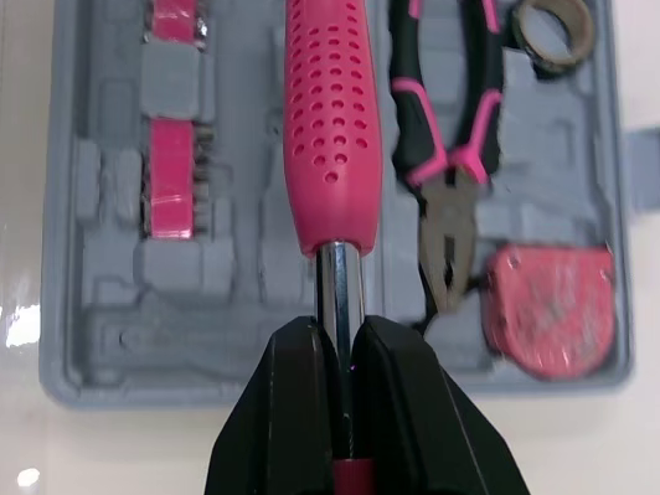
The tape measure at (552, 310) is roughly 0.056 m across.
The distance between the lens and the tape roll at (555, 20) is 0.225 m.
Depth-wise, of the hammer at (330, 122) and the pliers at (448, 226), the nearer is the hammer.
